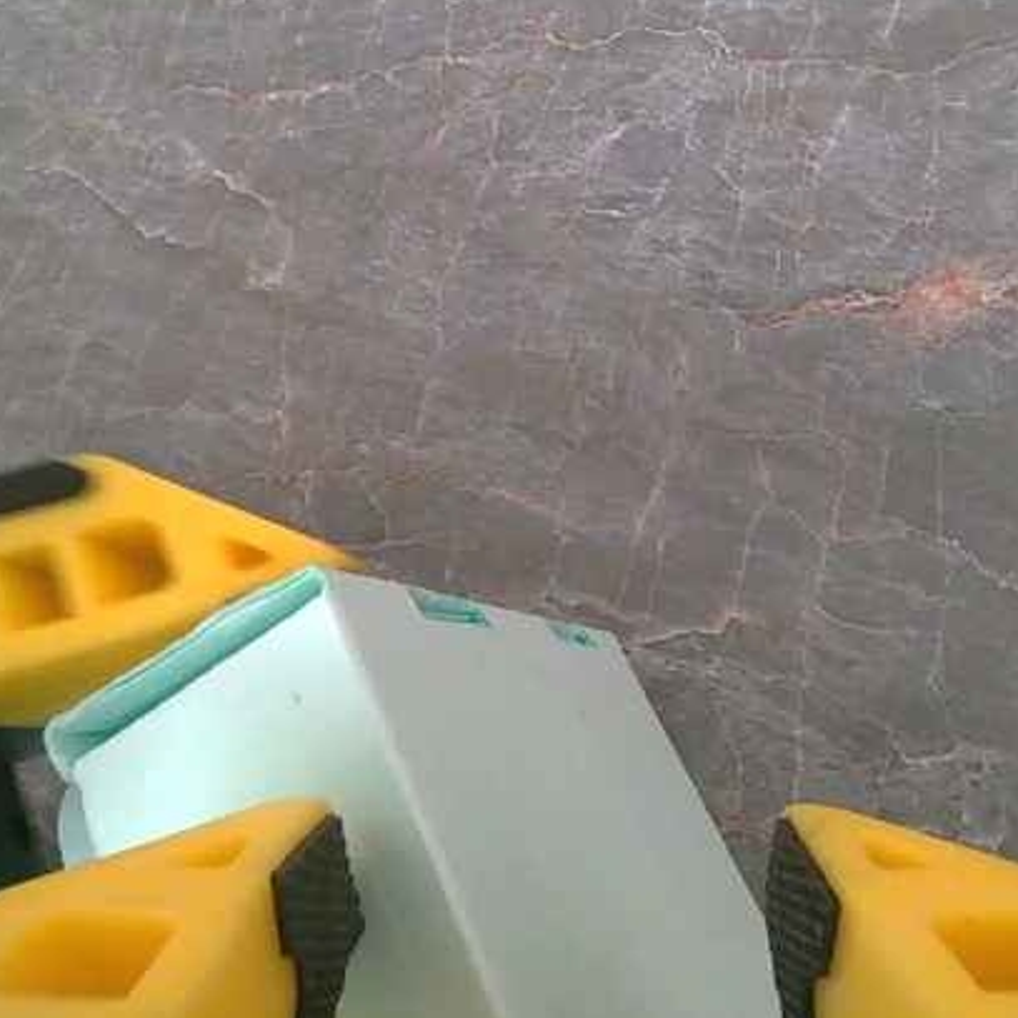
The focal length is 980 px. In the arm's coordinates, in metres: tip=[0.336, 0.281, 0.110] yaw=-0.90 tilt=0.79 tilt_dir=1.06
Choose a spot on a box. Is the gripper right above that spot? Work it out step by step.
Box: at (498, 819)
Spot straight below the gripper: (741, 802)
Error right in the picture ≈ -0.011 m
Error up in the picture ≈ 0.002 m
Picture right, in the arm's axes = (cos(yaw), sin(yaw)) = (cos(-0.90), sin(-0.90)) = (0.622, -0.783)
Picture up, in the arm's axes = (-sin(yaw), cos(yaw)) = (0.783, 0.622)
Move = error right × picture right + error up × picture up = -0.011 × (0.622, -0.783) + 0.002 × (0.783, 0.622) = (-0.005, 0.010) m
Target = tip + move = (0.336, 0.281) + (-0.005, 0.010) = (0.331, 0.291) m
Length of the move = √((-0.005)² + 0.010²) = 0.011 m
Lined up (within 0.02 m)? 0.011 < 0.02, so yes
